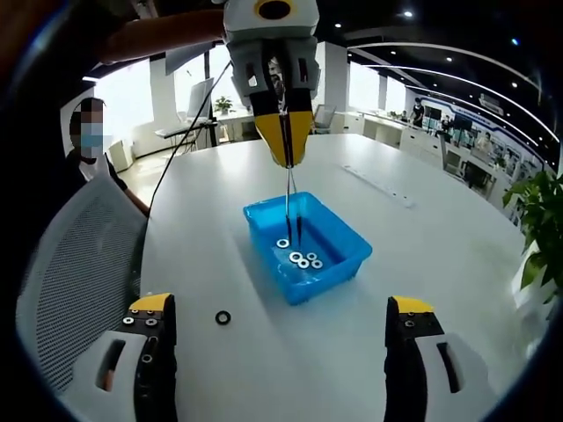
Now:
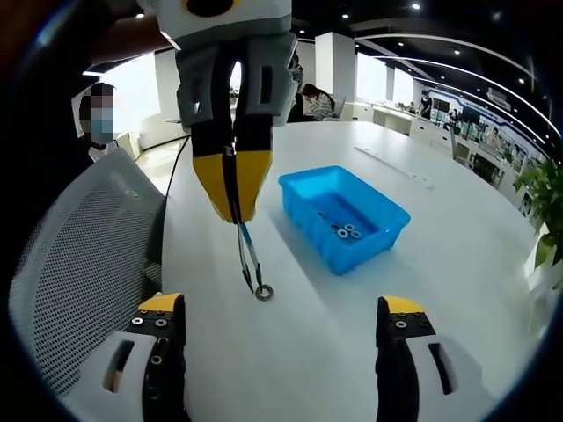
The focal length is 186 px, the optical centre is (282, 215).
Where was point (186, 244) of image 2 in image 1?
[162, 268]
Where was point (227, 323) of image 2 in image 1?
[191, 342]
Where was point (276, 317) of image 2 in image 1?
[232, 341]
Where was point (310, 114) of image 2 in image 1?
hidden
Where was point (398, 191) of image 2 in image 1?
[374, 212]
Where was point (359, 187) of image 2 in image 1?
[325, 215]
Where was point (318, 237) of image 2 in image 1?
[275, 269]
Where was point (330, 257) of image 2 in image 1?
[284, 289]
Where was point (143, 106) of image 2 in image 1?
[137, 114]
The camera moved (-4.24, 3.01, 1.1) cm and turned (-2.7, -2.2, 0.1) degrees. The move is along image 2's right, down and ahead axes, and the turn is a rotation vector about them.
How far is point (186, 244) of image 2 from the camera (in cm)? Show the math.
Match in image 1: (162, 268)
Lens distortion: too large to triangulate
Depth ≈ 24.2 cm
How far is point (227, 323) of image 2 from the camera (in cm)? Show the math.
Match in image 1: (191, 342)
Lens distortion: too large to triangulate
Depth ≈ 15.7 cm
